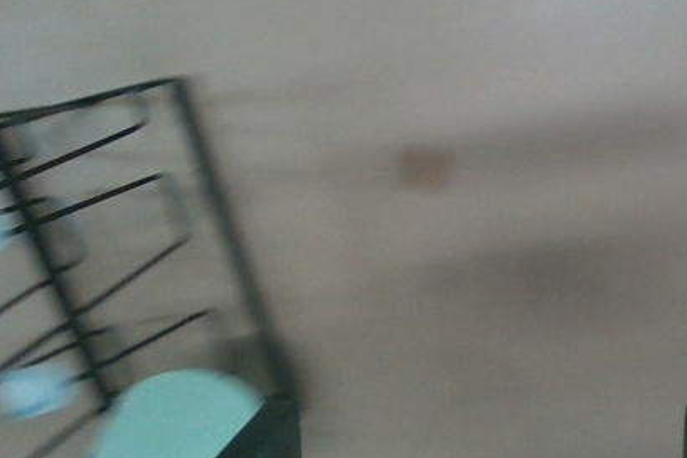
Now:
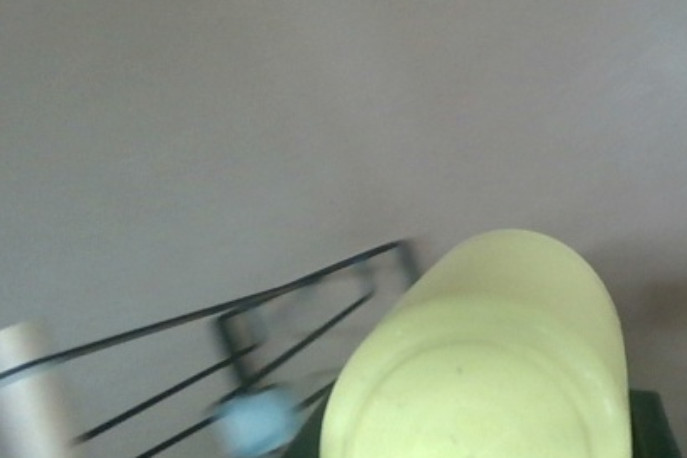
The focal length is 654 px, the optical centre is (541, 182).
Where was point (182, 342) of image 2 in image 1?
out of view
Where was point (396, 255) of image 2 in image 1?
[171, 91]
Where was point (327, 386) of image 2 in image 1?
[101, 205]
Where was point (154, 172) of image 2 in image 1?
out of view
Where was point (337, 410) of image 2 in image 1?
moved
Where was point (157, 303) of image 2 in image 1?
out of view
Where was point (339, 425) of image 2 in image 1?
moved
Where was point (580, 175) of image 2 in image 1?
[349, 37]
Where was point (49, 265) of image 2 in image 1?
out of view
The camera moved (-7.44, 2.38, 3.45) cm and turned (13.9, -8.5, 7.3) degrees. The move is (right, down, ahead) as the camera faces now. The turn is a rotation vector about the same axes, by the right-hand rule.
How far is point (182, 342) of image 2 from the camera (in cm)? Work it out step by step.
Match in image 1: out of view, so can't triangulate
Depth ≈ 39.9 cm
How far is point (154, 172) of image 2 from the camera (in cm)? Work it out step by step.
Match in image 1: out of view, so can't triangulate
Depth ≈ 39.9 cm
